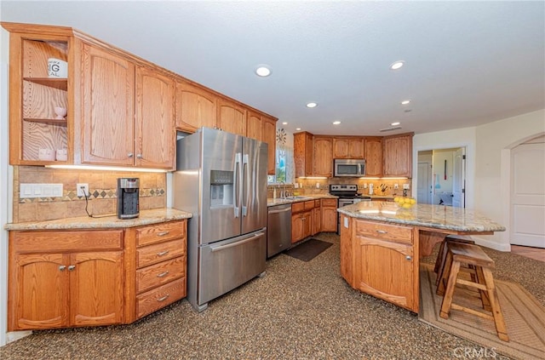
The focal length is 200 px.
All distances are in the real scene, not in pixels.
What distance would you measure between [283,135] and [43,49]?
143 inches

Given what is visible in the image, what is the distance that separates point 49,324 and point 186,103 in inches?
89.7

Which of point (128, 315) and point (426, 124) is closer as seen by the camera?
point (128, 315)

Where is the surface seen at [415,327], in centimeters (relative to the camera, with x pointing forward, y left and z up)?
(170, -124, -128)

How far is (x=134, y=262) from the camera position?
1.65 metres

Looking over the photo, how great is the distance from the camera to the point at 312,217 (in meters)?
4.21

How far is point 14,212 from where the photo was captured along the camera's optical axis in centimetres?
157

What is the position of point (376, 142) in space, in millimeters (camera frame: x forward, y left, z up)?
(4938, -2625, 943)

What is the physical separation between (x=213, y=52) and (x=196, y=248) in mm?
1855

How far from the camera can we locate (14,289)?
1.49m

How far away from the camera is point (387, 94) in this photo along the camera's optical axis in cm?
260

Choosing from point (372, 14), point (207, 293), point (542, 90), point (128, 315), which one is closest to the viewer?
point (372, 14)

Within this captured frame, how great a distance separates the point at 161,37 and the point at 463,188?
229 inches

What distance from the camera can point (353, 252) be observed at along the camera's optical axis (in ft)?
7.16

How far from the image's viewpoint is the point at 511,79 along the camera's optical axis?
2178 mm

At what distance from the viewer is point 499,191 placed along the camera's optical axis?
3.67 m

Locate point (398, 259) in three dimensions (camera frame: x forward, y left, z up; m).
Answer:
(1.87, -1.20, -0.75)

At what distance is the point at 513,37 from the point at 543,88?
1.67 metres

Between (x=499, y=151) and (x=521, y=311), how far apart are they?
10.1ft

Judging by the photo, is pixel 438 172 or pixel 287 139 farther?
pixel 438 172

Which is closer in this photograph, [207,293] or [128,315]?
[128,315]

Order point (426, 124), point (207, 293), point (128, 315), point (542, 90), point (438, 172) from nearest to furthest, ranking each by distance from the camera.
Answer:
point (128, 315) < point (207, 293) < point (542, 90) < point (426, 124) < point (438, 172)

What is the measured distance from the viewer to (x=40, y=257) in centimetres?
150
